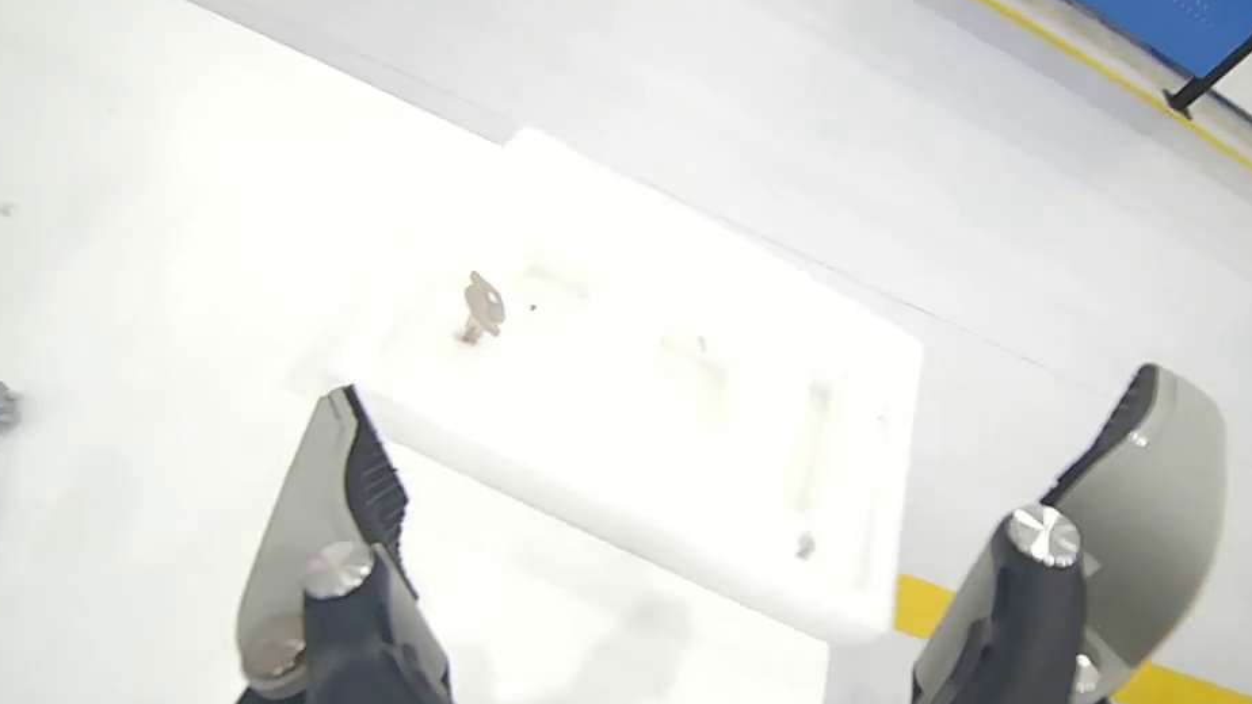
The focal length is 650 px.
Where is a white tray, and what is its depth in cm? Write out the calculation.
Pixel: (687, 450)
Edges: (408, 258), (903, 508)
Size in the image = sqrt((903 - 408)**2 + (508 - 258)**2) = 555 px
True size ~ 30.1 cm
Depth = focal length * true size / size in the image = 650 * 30.1 / 555 = 35.3 cm
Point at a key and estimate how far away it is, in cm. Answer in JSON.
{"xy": [478, 305], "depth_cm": 31.6}
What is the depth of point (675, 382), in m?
0.360
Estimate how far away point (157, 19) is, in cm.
38.7
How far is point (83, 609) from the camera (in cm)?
24.6
